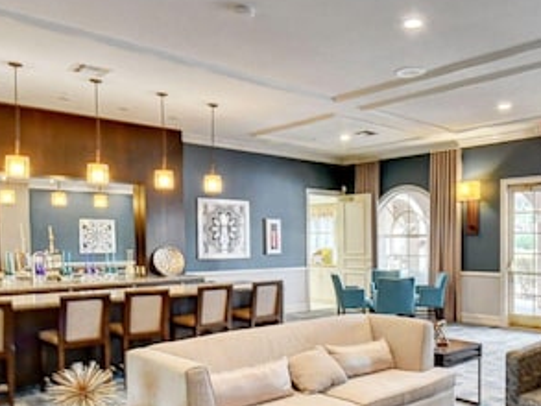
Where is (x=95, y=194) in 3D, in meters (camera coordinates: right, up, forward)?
(-2.80, 0.10, 9.46)

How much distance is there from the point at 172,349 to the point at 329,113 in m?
4.43

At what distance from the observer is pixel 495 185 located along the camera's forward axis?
26.6ft

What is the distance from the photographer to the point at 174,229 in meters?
8.07

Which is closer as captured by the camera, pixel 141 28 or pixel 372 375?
pixel 372 375

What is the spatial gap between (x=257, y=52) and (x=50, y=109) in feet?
11.3

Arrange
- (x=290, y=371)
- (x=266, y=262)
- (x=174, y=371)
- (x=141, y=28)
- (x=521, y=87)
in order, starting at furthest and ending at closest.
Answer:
(x=266, y=262) > (x=521, y=87) > (x=141, y=28) > (x=290, y=371) > (x=174, y=371)

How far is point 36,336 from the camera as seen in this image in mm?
5464

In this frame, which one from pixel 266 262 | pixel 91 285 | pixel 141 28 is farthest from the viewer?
pixel 266 262

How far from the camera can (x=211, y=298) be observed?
228 inches

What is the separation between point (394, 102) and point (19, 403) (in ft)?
15.9

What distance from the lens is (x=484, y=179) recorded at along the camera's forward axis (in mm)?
8270

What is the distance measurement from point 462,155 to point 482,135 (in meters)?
0.59

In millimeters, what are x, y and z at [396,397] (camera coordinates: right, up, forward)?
(803, -1242, 3309)

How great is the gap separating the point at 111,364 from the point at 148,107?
120 inches

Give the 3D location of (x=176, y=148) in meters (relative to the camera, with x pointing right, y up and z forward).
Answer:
(-1.30, 0.76, 8.21)

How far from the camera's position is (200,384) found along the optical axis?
2.76 meters

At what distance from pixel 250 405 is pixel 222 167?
20.2ft

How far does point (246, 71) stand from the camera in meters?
5.38

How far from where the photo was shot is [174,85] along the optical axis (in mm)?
5901

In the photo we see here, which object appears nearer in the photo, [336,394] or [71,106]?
[336,394]

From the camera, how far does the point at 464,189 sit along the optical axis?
27.4 feet

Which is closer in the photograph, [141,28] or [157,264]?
[141,28]
